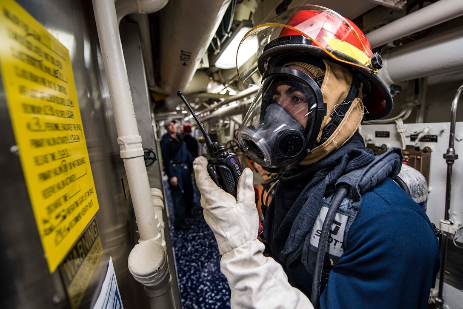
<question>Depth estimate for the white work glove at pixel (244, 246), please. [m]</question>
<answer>Depth: 0.407 m.</answer>
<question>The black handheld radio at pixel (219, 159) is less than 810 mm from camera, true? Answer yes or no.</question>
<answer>Yes</answer>
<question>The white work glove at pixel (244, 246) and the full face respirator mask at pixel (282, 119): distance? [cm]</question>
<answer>I get 25.9 cm.</answer>
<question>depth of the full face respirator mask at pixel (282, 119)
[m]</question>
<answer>I'd say 0.490 m.</answer>
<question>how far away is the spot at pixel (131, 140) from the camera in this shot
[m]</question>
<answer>0.397 m, roughly.</answer>
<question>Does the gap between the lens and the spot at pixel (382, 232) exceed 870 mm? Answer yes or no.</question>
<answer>No</answer>
